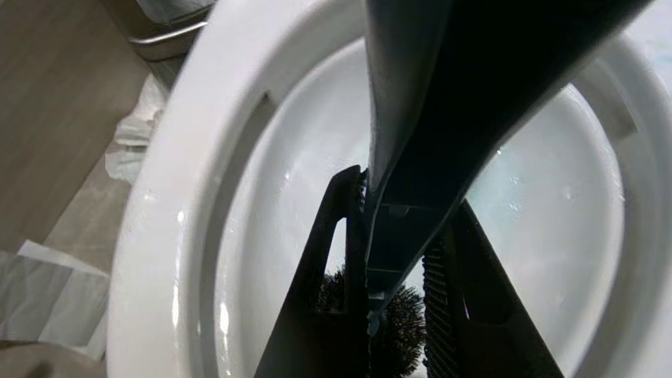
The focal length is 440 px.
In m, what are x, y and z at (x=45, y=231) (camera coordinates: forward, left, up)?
(0.676, 0.445, -0.065)

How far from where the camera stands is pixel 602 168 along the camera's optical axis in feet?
1.048

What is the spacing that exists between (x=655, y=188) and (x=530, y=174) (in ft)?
0.351

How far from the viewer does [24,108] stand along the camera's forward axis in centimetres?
55.7

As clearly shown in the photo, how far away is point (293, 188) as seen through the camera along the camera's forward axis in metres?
0.367

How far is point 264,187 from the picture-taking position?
343 mm

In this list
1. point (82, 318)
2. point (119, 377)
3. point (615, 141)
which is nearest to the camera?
point (119, 377)

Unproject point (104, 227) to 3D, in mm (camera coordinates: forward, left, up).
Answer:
(686, 358, -61)

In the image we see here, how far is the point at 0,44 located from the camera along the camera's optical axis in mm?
500

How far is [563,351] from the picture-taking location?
0.866 feet

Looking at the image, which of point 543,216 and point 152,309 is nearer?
point 152,309

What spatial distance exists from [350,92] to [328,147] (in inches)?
1.95

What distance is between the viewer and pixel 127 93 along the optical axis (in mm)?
704

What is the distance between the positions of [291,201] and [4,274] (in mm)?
407

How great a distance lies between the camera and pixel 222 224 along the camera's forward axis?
0.972 feet

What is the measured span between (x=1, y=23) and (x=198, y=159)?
0.396 meters

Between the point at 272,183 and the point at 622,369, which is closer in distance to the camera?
the point at 622,369

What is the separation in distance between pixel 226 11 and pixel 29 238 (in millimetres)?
569

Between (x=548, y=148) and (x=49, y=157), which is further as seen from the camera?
(x=49, y=157)

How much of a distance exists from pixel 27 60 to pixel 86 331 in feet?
1.214

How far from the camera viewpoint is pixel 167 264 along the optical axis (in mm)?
240

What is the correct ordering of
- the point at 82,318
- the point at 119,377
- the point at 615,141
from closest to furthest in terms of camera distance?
the point at 119,377 < the point at 615,141 < the point at 82,318

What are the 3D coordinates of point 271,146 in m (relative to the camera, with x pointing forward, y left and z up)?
(0.350, 0.051, 0.033)
